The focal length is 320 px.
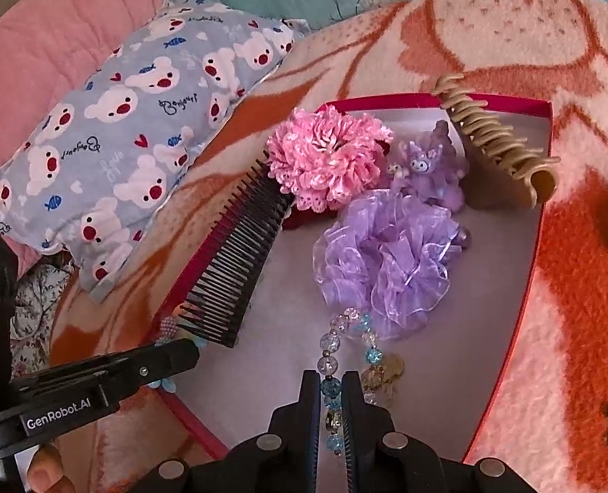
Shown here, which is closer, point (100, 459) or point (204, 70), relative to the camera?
point (100, 459)

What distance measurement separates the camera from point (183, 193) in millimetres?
398

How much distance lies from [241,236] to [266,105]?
0.28 m

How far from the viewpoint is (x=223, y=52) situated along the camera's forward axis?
0.42 metres

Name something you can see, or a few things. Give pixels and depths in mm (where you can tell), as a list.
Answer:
- red-rimmed white tray (517, 305)
- purple scrunchie (388, 259): 142 mm
- bear-print pillow (134, 135): 356 mm
- pink scrunchie (326, 155): 207 mm
- purple plush clip (429, 166): 170 mm
- black comb (238, 253): 226 mm

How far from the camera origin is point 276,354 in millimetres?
169

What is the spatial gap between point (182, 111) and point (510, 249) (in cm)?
41.6

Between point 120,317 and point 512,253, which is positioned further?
point 120,317

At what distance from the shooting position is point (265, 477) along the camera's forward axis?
6.3 cm

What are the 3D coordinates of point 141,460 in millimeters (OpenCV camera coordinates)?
(-107, 128, 149)

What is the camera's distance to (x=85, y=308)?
36.4cm

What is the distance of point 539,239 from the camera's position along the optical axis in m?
0.11

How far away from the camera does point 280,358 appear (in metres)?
0.17

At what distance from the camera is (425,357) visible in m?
0.13

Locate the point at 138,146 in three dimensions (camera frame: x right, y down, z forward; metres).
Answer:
(-0.212, -0.136, 0.360)

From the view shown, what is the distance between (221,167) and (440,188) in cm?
28.6

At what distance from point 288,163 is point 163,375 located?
14.7 cm
